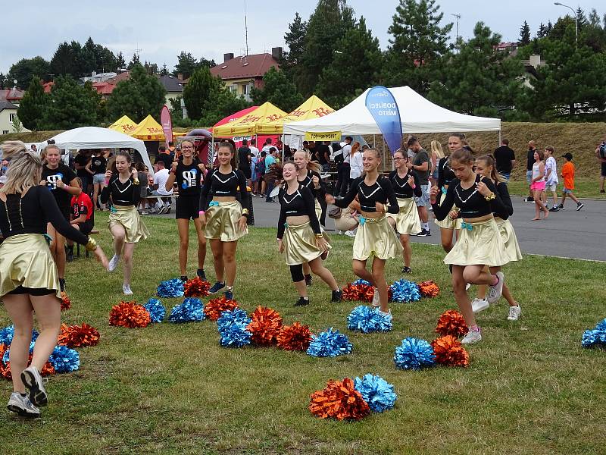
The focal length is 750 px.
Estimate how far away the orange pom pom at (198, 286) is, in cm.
1015.6
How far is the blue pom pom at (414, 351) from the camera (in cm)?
635.5
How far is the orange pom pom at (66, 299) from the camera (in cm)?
951.6
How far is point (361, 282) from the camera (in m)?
9.984
